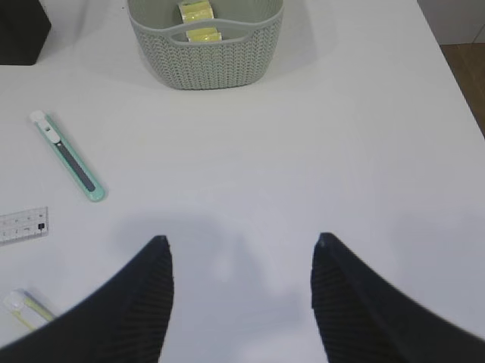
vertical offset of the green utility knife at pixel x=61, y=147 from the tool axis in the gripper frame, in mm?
down 60 mm

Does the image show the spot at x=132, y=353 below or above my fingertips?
below

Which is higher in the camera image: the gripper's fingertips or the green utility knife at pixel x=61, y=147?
the green utility knife at pixel x=61, y=147

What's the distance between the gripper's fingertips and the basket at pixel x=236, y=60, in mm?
282 mm

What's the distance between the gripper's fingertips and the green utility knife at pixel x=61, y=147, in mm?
306 mm

